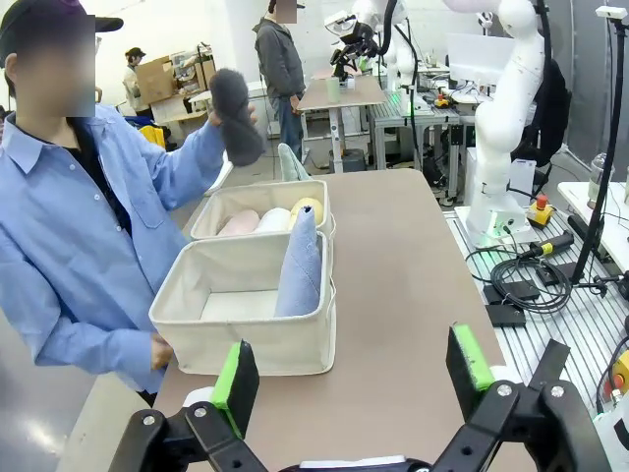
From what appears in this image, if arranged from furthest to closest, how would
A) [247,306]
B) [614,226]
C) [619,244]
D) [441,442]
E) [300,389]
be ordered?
[614,226]
[619,244]
[247,306]
[300,389]
[441,442]

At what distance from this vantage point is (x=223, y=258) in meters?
0.696

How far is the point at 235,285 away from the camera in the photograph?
2.410ft

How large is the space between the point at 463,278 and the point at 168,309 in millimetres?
578

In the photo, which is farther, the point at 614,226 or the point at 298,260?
the point at 614,226

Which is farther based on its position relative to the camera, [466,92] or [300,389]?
[466,92]

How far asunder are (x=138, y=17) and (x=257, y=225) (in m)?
4.224

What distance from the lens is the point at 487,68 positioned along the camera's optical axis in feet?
6.962

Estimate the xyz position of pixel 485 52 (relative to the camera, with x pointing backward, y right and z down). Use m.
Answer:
(-2.069, 1.209, -1.326)

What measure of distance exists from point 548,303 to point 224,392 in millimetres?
877

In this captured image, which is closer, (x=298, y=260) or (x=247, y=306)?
(x=298, y=260)

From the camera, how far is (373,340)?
0.601 m

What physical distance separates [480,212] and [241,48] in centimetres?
344.4

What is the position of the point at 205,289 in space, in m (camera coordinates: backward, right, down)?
(-0.727, -0.228, 0.104)

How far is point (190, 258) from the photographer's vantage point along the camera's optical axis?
2.222 feet

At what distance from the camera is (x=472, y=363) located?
10.8 centimetres

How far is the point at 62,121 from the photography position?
520 millimetres

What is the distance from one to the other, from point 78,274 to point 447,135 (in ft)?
8.942

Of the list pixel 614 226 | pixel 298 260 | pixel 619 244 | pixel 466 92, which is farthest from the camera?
pixel 466 92

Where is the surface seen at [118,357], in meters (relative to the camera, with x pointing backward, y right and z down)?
(-0.535, -0.341, 0.204)

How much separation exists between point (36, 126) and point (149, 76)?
12.393ft

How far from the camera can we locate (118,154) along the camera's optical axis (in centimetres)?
62.3

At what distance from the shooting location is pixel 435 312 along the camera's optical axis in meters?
0.634
